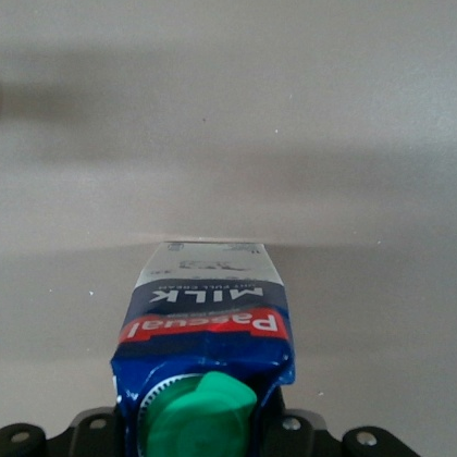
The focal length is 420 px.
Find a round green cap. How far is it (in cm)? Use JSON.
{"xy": [198, 434], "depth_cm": 11.5}
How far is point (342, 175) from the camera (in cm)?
29.4
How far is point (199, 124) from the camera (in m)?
0.283
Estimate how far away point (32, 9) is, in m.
0.264
